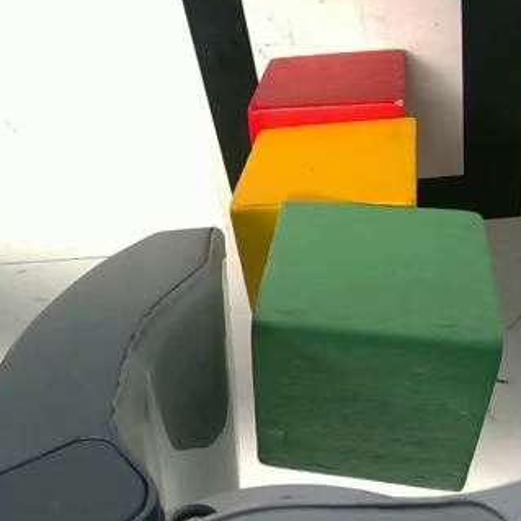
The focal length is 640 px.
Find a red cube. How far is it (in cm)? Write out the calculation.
Pixel: (329, 75)
Edges: (250, 102), (406, 75)
Apparent size = √((406 − 250)² + (102 − 75)²) = 158 px
True size ≈ 4.3 cm
Depth = focal length × true size / apparent size = 640 × 4.3 / 158 = 17.4 cm
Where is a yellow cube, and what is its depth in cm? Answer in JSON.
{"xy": [329, 172], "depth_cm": 14.6}
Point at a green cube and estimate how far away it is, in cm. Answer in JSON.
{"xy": [371, 343], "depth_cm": 10.0}
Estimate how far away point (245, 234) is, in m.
0.144
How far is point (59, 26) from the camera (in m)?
0.207
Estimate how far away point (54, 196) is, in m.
0.252
